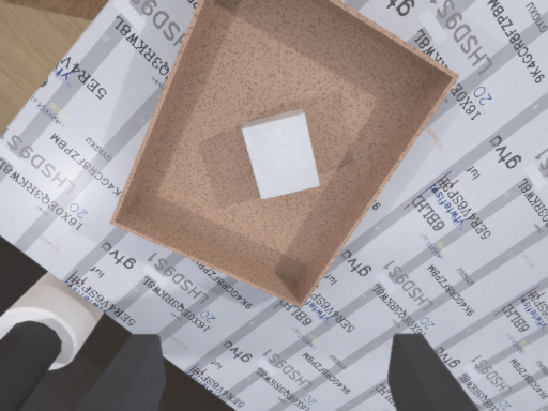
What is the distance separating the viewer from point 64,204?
368 millimetres

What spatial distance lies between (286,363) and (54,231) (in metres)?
0.30

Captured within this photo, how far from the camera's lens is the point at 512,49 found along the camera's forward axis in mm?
316

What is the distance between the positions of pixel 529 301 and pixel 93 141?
0.49m

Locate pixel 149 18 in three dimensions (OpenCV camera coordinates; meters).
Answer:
(-0.104, -0.156, 0.306)

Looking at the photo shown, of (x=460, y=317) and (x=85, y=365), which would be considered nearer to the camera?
(x=460, y=317)

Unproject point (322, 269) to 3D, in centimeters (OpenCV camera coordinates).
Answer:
(4.7, 6.1, 35.3)

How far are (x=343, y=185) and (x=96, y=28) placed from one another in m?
0.26

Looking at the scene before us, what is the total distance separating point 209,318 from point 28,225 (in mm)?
214

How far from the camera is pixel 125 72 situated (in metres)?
0.32

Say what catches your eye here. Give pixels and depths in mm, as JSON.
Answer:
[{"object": "box", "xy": [280, 153], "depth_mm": 313}, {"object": "tray", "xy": [260, 78], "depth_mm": 321}]

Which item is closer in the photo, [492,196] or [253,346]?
[492,196]

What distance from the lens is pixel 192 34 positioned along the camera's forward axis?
27.8cm

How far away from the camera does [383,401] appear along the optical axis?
1.550 ft

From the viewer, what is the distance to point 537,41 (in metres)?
0.31

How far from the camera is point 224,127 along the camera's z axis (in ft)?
1.11

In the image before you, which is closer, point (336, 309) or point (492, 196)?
point (492, 196)

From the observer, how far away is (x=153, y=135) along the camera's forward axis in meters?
0.32
